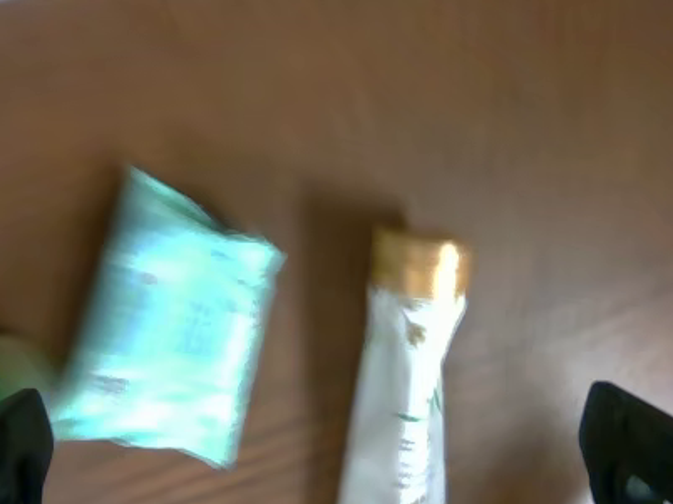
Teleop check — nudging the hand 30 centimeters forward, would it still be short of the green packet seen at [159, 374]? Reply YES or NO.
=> NO
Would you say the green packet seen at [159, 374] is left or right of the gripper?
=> left
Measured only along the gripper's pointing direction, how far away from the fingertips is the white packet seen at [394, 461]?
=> 117 millimeters
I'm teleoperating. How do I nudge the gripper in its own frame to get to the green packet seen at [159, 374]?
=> left 72 millimeters, down 97 millimeters and forward 121 millimeters
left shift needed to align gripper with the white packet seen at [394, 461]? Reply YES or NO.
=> NO
